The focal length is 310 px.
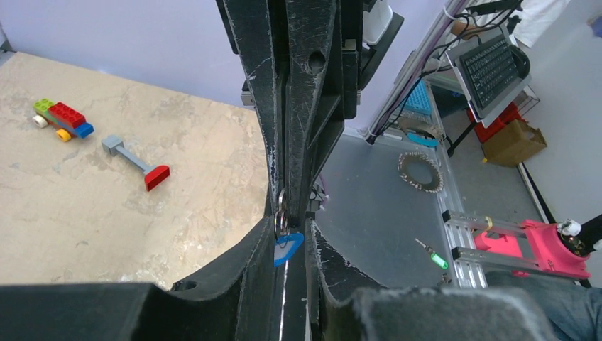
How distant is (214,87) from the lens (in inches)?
34.93

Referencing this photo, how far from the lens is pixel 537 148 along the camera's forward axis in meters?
2.44

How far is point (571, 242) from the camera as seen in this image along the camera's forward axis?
0.81 metres

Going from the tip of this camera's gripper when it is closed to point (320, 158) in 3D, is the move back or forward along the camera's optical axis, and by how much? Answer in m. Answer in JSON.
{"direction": "forward", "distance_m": 0.032}

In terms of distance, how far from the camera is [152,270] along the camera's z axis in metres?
0.58

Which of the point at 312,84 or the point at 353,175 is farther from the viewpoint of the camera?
the point at 353,175

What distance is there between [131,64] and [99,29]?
0.343 feet

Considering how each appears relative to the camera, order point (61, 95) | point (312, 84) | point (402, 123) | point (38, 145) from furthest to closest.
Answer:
1. point (402, 123)
2. point (61, 95)
3. point (38, 145)
4. point (312, 84)

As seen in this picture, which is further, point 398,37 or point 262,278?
point 398,37

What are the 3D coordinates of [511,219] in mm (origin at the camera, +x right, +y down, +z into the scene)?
(1515, 343, 2224)

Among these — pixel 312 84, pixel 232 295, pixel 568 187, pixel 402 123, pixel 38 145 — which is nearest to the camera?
pixel 232 295

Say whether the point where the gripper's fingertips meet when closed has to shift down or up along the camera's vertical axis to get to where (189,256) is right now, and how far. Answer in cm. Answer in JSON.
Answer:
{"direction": "down", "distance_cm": 14.6}

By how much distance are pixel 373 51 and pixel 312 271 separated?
461 millimetres

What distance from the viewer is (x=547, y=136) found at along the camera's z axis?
2.44 meters

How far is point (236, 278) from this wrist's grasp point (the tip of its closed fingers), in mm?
72

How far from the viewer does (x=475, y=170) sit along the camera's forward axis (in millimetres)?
2448

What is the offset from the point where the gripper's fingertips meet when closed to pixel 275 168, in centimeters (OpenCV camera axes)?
(-0.7, -2.7, 0.3)

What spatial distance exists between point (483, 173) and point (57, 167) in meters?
2.67

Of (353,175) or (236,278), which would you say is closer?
(236,278)

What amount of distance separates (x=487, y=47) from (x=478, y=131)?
2285mm

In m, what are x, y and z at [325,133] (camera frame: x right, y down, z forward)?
(0.012, -0.024, 0.188)

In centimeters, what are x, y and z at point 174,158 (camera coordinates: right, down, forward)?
(-31.9, -3.7, 74.2)

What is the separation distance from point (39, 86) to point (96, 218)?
0.42 m

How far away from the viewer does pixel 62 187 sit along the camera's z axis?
624mm

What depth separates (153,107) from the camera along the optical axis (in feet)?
2.67

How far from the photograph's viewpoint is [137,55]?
32.19 inches

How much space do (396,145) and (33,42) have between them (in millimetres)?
1076
